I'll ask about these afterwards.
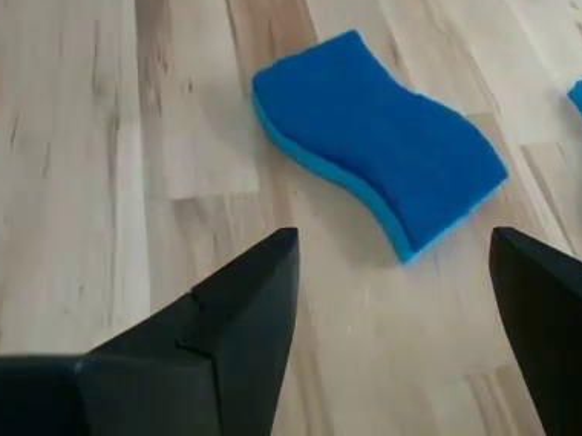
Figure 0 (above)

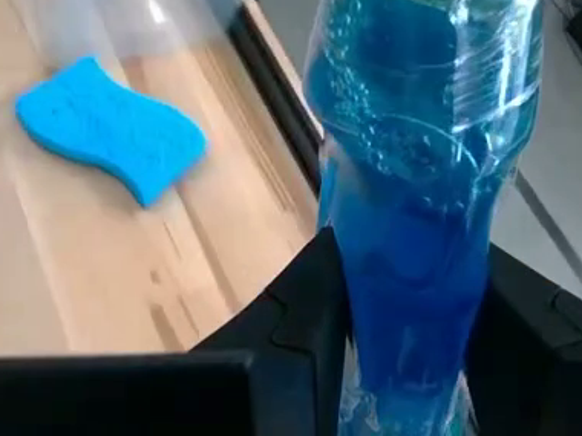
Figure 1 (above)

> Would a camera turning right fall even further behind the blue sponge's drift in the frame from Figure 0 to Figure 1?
Yes
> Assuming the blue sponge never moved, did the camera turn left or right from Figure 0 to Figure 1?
Right
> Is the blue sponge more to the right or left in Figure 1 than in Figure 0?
Left
